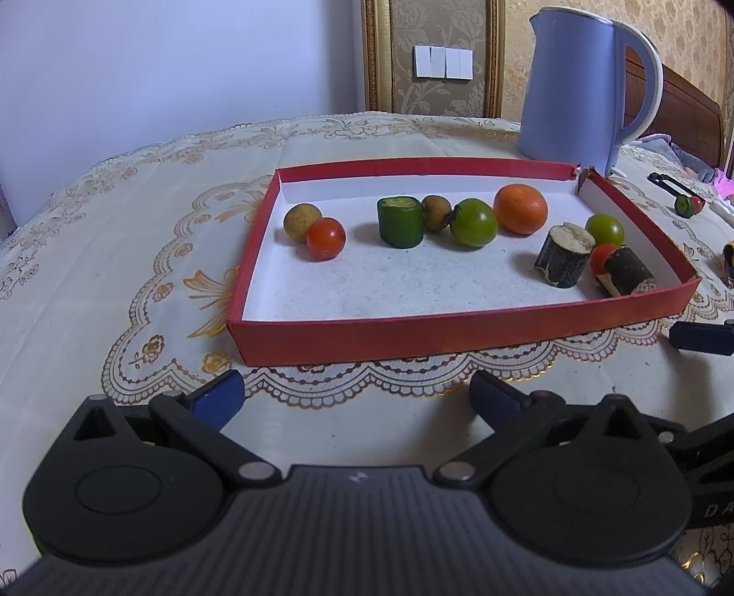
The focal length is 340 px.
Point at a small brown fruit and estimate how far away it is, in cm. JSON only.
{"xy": [436, 212], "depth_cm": 23.2}
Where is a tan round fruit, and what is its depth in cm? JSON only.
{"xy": [302, 221], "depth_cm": 22.9}
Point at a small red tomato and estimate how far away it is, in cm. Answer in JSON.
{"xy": [601, 256], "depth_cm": 19.4}
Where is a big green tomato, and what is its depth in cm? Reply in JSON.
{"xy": [475, 223], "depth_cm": 21.7}
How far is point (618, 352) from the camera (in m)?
0.157
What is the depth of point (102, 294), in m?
0.215
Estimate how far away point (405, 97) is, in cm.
78.0
